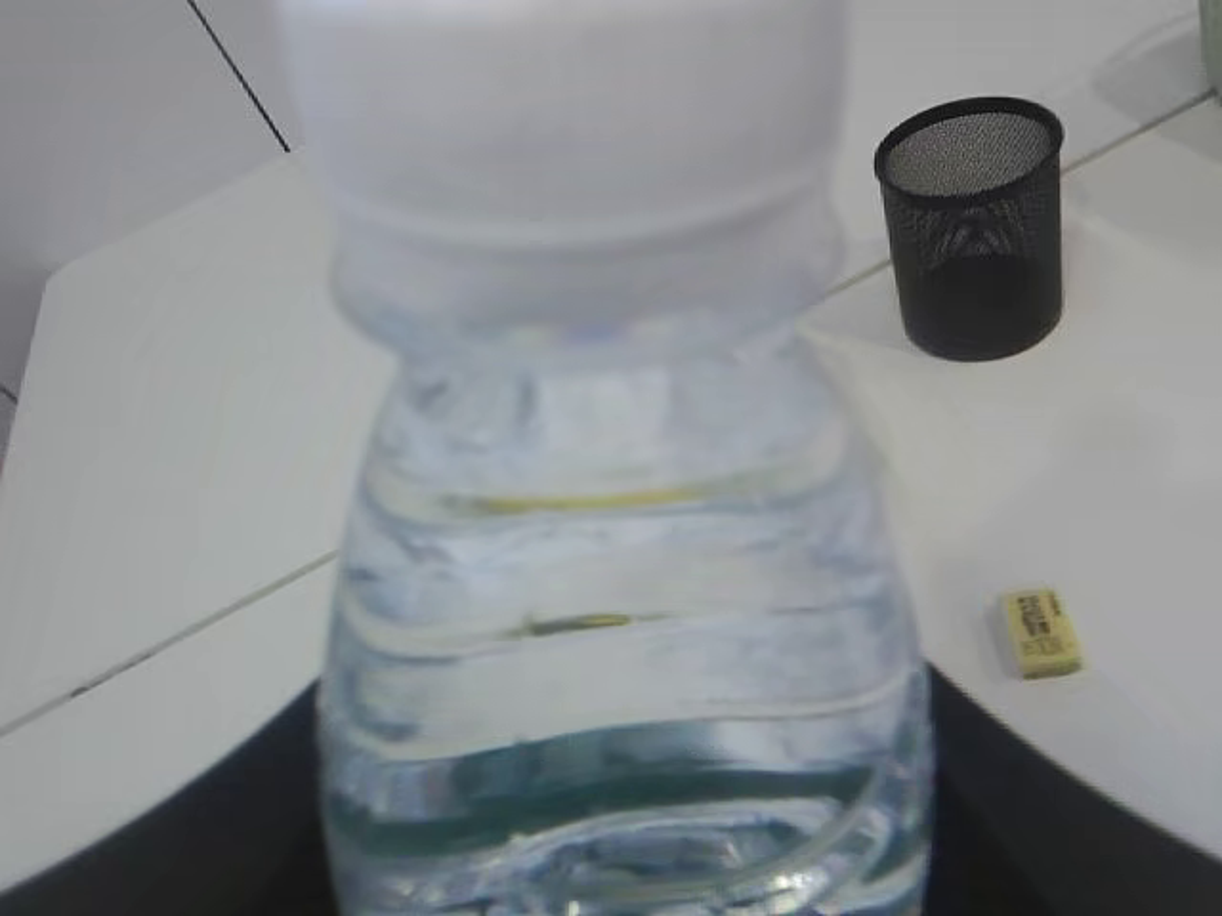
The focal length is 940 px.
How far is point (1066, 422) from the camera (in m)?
0.44
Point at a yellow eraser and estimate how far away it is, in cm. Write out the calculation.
Position in the image: (1041, 634)
Opposite edges: (1029, 590), (1054, 676)
Size in pixels = sqrt((1054 - 1029)^2 + (676 - 590)^2) = 90 px
Actual size ≈ 3.4 cm
Depth = focal length * actual size / size in pixels = 940 * 3.4 / 90 = 35.5 cm
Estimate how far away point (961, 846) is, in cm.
7.0
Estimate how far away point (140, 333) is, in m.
0.83
